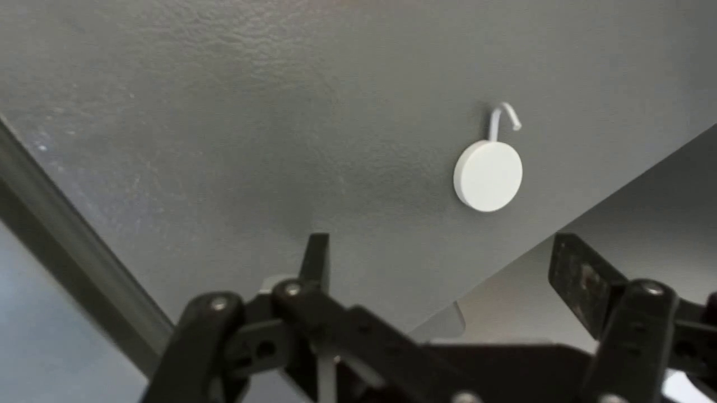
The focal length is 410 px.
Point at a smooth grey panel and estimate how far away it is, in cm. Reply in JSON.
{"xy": [336, 140], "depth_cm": 17.3}
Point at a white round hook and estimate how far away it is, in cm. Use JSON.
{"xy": [488, 176], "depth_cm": 19.3}
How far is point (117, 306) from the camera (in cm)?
16.9
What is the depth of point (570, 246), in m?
0.145
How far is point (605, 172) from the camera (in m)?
0.223
